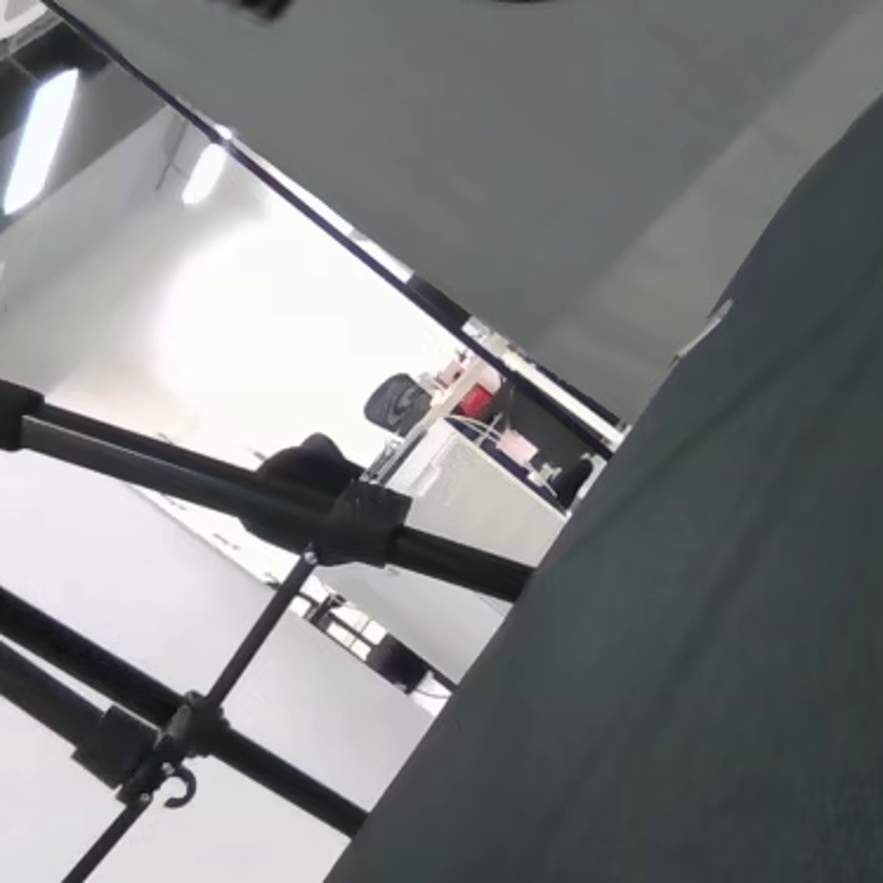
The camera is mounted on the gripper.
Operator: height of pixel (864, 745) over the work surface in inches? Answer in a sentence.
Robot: It's 0.0 in up.
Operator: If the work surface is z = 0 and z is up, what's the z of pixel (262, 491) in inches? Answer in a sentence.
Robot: Its height is 4.7 in.
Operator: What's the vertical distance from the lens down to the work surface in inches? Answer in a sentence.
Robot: The camera is at 3.4 in.
